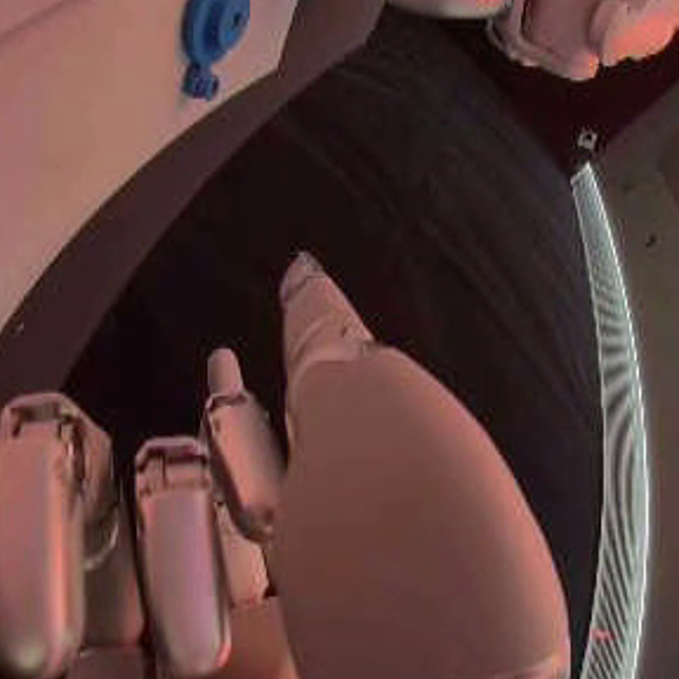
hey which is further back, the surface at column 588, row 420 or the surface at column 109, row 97 surface at column 588, row 420
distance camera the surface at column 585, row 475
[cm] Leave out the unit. 96.9
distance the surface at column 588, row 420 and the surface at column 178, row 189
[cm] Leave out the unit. 150.6
